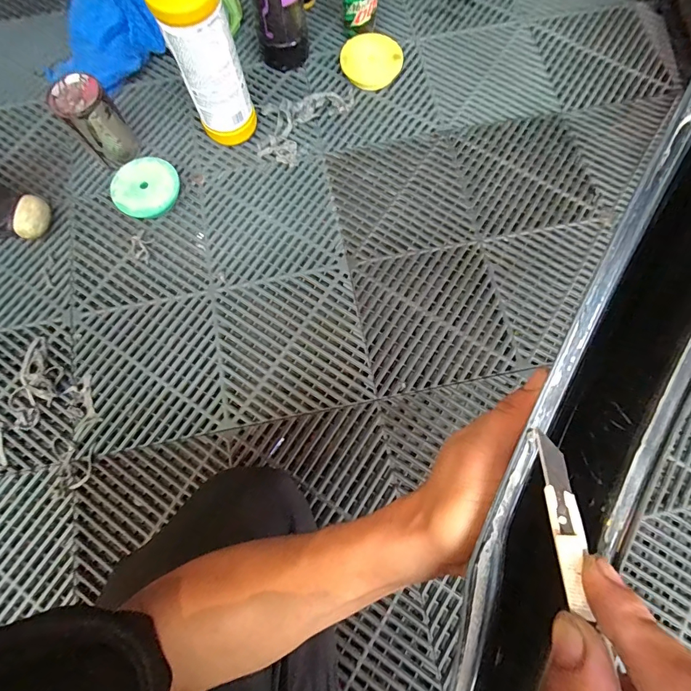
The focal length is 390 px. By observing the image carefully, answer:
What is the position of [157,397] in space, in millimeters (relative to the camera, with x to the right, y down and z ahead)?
(-250, 69, 514)

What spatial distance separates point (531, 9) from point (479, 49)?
0.404 ft

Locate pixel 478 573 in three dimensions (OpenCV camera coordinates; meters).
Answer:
(0.061, 0.104, 0.177)

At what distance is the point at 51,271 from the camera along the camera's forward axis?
568 mm

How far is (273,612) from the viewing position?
24.4 cm

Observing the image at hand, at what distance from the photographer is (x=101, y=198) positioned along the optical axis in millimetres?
598

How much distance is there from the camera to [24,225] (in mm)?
539

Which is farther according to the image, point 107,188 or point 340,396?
point 107,188

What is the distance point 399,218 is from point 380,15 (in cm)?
39.1

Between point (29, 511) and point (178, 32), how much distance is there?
1.953ft

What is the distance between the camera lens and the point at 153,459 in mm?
498

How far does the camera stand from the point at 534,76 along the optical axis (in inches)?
25.42

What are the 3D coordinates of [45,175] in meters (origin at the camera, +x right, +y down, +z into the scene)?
(-0.472, -0.268, 0.609)

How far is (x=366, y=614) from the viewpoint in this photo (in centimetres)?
44.7

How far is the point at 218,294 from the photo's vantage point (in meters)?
0.550

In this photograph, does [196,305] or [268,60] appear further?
[268,60]

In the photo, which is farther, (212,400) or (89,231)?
(89,231)

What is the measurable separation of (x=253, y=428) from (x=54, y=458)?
0.258 metres

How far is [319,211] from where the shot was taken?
58.2 centimetres

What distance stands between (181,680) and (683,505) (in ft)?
1.825

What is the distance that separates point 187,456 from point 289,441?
5.14 inches
